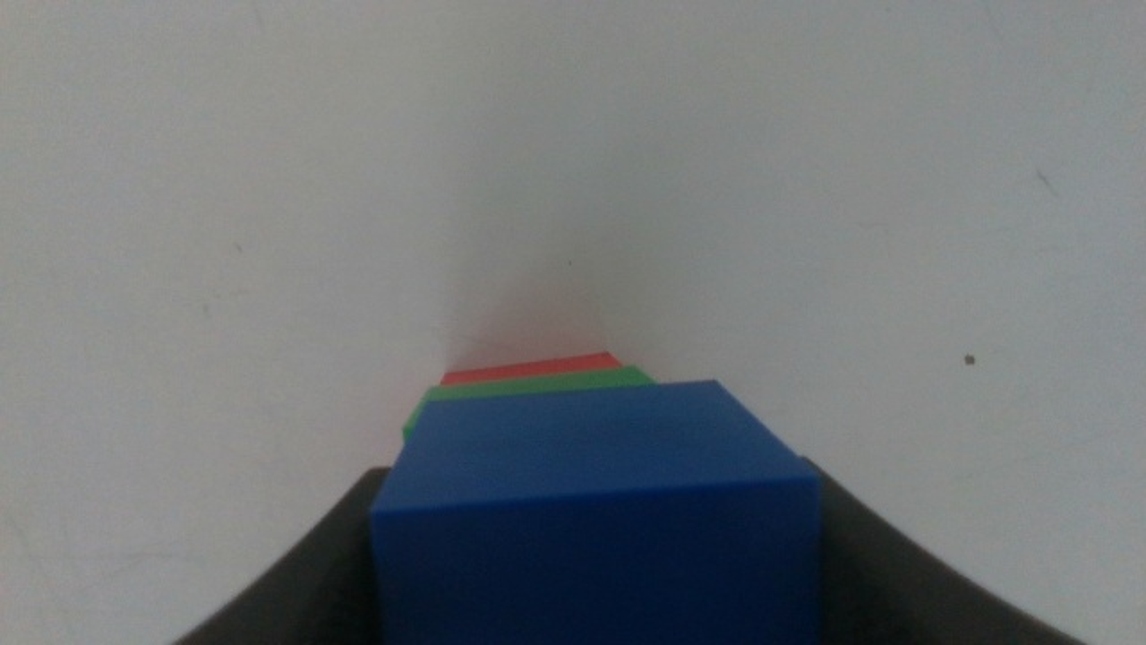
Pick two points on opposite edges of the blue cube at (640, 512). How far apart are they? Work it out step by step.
True span ~ 5.5 cm
Edge pixels: (371, 516), (817, 511)
Span in the image = sqrt((817 - 371)**2 + (516 - 511)**2) = 446 px
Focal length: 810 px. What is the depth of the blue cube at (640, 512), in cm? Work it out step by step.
Distance = focal length * true span / span in the image = 810 * 5.5 / 446 = 10.0 cm
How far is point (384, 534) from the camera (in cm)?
9.9
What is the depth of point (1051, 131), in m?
0.265
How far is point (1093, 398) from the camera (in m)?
0.268
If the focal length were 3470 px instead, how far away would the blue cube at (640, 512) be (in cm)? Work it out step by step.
Distance = focal length * true span / span in the image = 3470 * 5.5 / 446 = 42.8 cm
